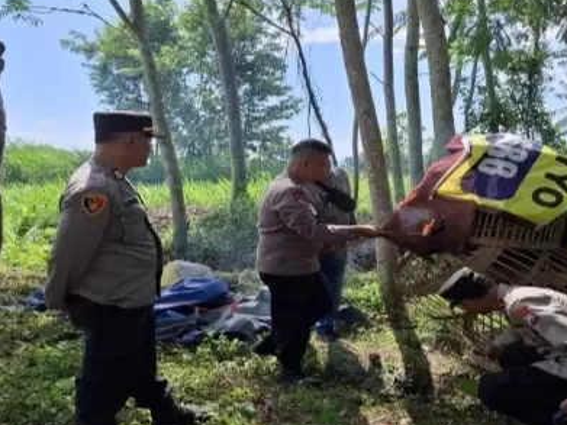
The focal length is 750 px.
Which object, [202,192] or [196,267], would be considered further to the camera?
[202,192]

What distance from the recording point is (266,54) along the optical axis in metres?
22.3

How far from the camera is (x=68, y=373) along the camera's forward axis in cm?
505

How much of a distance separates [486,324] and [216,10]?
8287 mm

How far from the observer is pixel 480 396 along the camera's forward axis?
387 cm

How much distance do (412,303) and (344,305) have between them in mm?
1246

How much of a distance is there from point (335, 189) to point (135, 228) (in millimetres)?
2233

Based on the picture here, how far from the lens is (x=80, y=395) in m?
3.44

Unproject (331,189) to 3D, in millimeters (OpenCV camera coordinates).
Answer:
(340, -164, 5327)

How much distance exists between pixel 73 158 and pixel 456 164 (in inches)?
533

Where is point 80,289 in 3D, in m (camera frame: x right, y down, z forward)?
(-0.88, 0.34, 3.33)

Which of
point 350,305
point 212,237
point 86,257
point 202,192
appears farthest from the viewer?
point 202,192

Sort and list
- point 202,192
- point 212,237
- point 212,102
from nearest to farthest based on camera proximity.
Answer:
point 212,237
point 202,192
point 212,102

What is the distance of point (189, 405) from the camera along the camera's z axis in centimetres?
433

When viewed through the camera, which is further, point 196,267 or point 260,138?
point 260,138

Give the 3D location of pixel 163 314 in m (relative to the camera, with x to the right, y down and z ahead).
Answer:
(-0.93, 0.79, 5.91)

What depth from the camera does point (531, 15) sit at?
36.6 ft

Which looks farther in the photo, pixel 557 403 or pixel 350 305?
pixel 350 305

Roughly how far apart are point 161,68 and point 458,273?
19.3 meters

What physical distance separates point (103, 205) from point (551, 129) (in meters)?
8.63

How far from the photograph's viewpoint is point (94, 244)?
128 inches

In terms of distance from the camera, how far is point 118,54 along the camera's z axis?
1752 centimetres

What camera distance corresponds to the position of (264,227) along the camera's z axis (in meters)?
4.77
